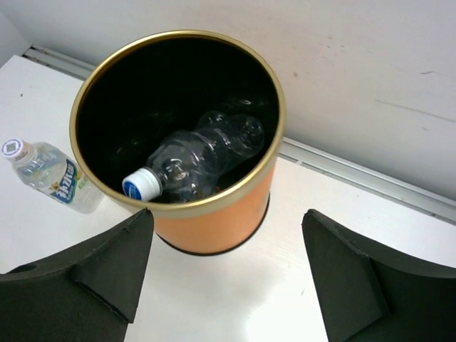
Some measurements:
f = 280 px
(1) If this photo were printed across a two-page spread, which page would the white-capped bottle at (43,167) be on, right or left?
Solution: left
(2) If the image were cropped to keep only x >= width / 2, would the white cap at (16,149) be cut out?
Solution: yes
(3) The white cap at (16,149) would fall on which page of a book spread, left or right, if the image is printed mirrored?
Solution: right
